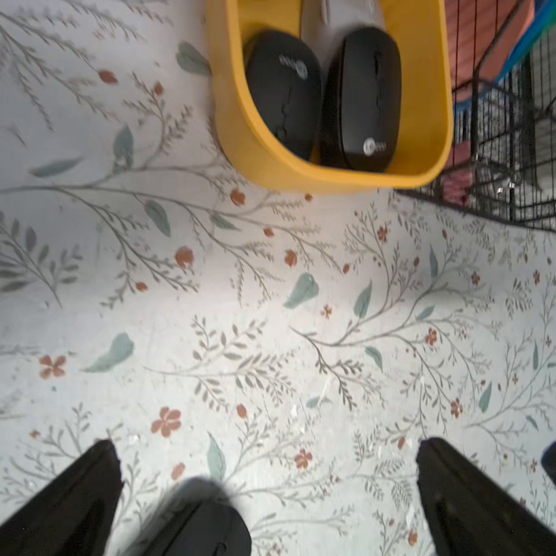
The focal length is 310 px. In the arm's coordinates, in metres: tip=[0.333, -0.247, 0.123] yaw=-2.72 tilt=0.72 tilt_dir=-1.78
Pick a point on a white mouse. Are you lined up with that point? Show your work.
White mouse: pixel (332, 28)
Where the gripper would land if lowered vertically: (185, 381)
Offset right in the picture: about 0.081 m
Offset up in the picture: about 0.215 m
Picture right, in the arm's axes = (cos(yaw), sin(yaw)) = (cos(-2.72), sin(-2.72)) = (-0.912, -0.409)
Picture up, in the arm's axes = (-sin(yaw), cos(yaw)) = (0.409, -0.912)
Move = offset right * picture right + offset up * picture up = 0.081 * (-0.912, -0.409) + 0.215 * (0.409, -0.912) = (0.014, -0.229) m
New position = tip + move = (0.333, -0.247) + (0.014, -0.229) = (0.347, -0.476) m
Length of the move = sqrt(0.014^2 + (-0.229)^2) = 0.229 m
Lined up (within 0.02 m)? 0.229 >= 0.02, so no
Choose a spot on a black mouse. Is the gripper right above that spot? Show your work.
Black mouse: pixel (363, 87)
Where the gripper would land if lowered vertically: (185, 381)
Offset right in the picture: about 0.099 m
Offset up in the picture: about 0.176 m
Picture right, in the arm's axes = (cos(yaw), sin(yaw)) = (cos(-2.72), sin(-2.72)) = (-0.912, -0.409)
Picture up, in the arm's axes = (-sin(yaw), cos(yaw)) = (0.409, -0.912)
Move = offset right * picture right + offset up * picture up = 0.099 * (-0.912, -0.409) + 0.176 * (0.409, -0.912) = (-0.018, -0.201) m
New position = tip + move = (0.333, -0.247) + (-0.018, -0.201) = (0.315, -0.448) m
Length of the move = sqrt((-0.018)^2 + (-0.201)^2) = 0.202 m
Lined up (within 0.02 m)? 0.202 >= 0.02, so no
